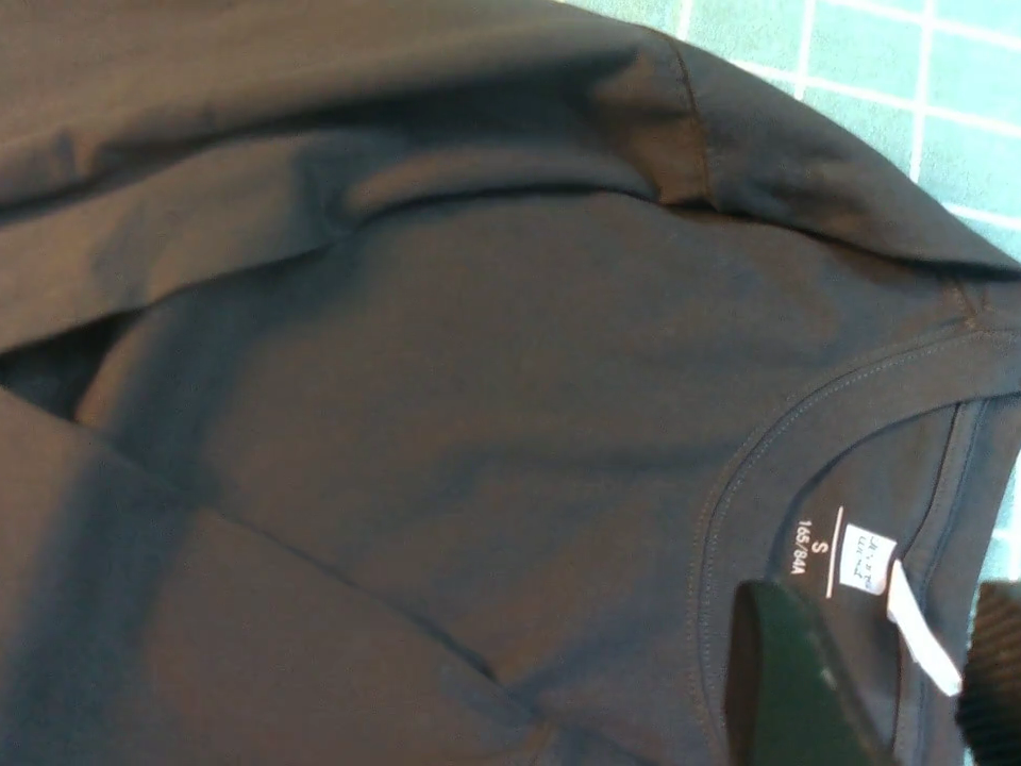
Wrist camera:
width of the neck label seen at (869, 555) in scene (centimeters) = 1.7
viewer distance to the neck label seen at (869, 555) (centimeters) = 32.6
